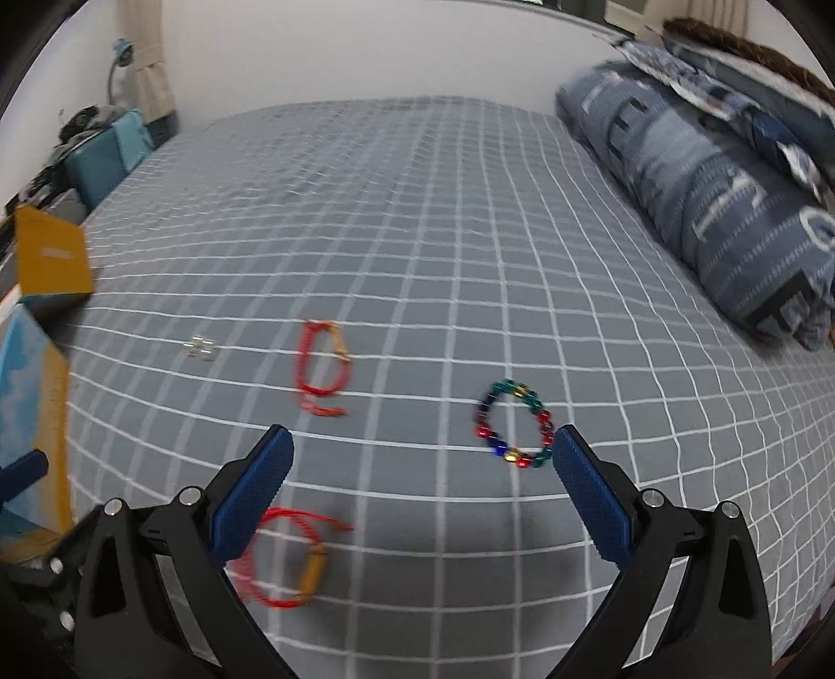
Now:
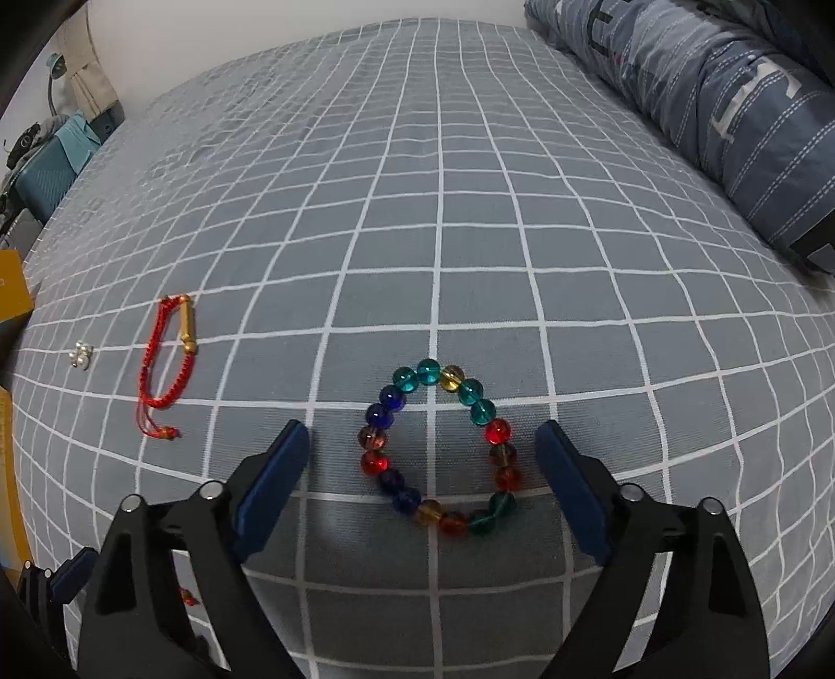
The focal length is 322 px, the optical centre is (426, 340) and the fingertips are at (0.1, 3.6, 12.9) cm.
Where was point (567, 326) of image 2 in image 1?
[577, 369]
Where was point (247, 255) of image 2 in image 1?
[374, 303]
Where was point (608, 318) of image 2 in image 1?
[600, 366]
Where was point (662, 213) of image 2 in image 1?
[641, 301]
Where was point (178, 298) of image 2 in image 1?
[328, 324]
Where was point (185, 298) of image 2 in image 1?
[336, 325]
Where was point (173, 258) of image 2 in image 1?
[298, 290]
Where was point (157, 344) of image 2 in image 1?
[307, 353]
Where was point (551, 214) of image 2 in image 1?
[569, 303]
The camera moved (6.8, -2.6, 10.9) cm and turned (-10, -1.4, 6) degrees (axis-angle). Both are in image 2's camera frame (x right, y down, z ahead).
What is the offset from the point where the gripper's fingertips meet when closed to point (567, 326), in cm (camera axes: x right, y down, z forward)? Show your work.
Match in image 1: (577, 369)
Lens distortion: too large to triangulate
Estimated depth ≈ 13.9 cm
Right of the camera ≈ 6.5 cm
Down from the camera ≈ -0.6 cm
Offset = (right, down, depth) - fingertips = (6.5, -0.6, 13.9) - (0.1, 3.6, 12.9) = (6.4, -4.2, 1.0) cm
Between the fingers? no
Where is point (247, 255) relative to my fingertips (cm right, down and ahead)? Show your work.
Match in image 1: (374, 303)
Lens distortion: too large to triangulate
Estimated depth ≈ 17.9 cm
Right of the camera ≈ -11.5 cm
Down from the camera ≈ -5.5 cm
Offset = (right, down, depth) - fingertips = (-11.5, -5.5, 17.9) - (0.1, 3.6, 12.9) = (-11.6, -9.1, 5.0) cm
Between the fingers? no
